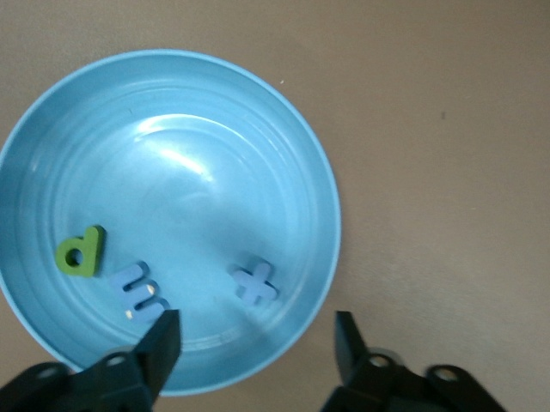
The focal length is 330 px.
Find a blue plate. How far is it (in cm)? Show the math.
Pixel: (172, 112)
Opposite edges: (170, 51), (170, 395)
Span in the image = 395 - 51 = 344 px
Actual span ≈ 19.7 cm
Distance from the camera = focal length * actual span / span in the image = 330 * 19.7 / 344 = 18.9 cm
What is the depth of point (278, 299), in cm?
21.3
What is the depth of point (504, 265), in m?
0.231
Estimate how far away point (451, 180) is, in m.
0.225
